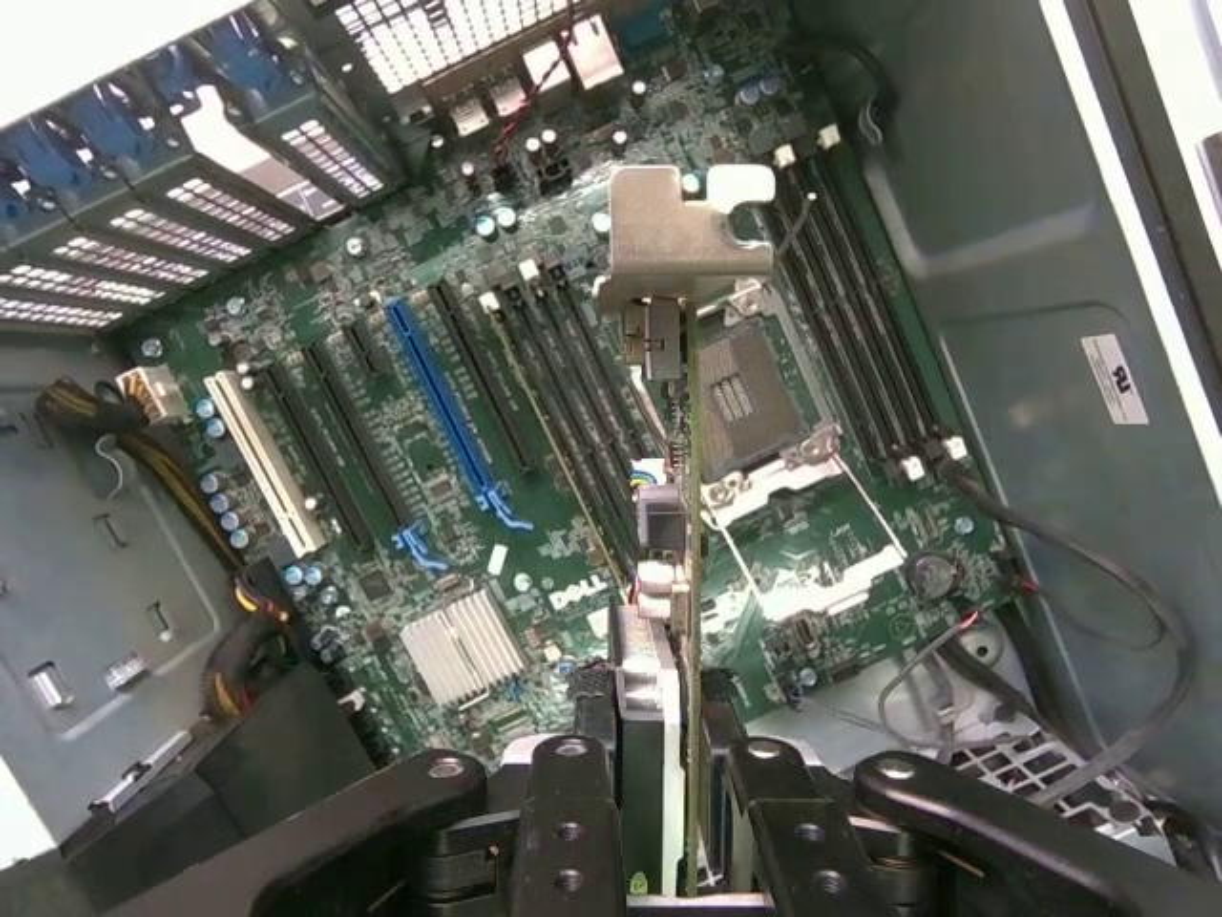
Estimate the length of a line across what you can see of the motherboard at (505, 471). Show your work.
True size ≈ 30.7 cm
Opposite edges: (284, 586), (899, 268)
Apparent size = √((899 - 284)² + (586 - 268)²) = 692 px
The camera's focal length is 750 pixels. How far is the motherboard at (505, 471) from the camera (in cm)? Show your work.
Distance = focal length × true size / apparent size = 750 × 30.7 / 692 = 33.3 cm
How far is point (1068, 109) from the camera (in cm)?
19.5
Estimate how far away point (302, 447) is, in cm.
32.6
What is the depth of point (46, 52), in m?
0.173
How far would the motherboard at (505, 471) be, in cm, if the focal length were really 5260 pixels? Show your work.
Distance = focal length × true size / apparent size = 5260 × 30.7 / 692 = 233.4 cm
